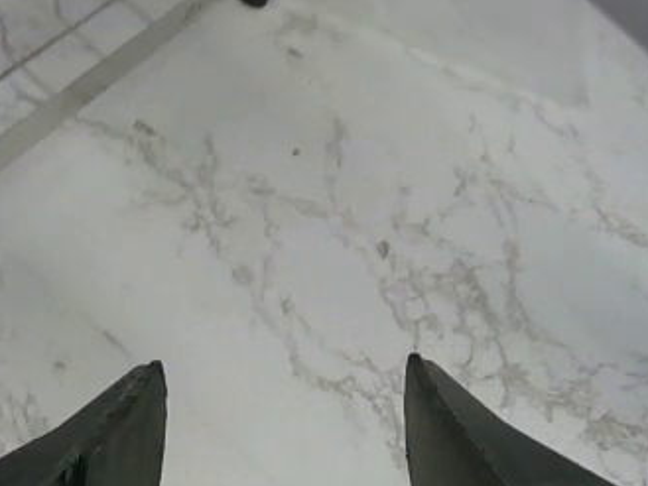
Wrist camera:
Q: Which is the more distant of the spot at (121, 160) and the spot at (572, 4)?
A: the spot at (121, 160) B: the spot at (572, 4)
A: B
Q: Tell me by how much the spot at (442, 160) is farther from the camera than the spot at (4, 384).
A: 17.7 cm B: 36.3 cm C: 74.2 cm
A: A
Q: At what distance from the camera does the spot at (52, 343) appear?
A: 37.9 cm B: 57.0 cm
A: A
Q: Camera distance of the spot at (349, 258)?
A: 47.2 cm B: 116.4 cm C: 74.1 cm D: 182.7 cm
A: A
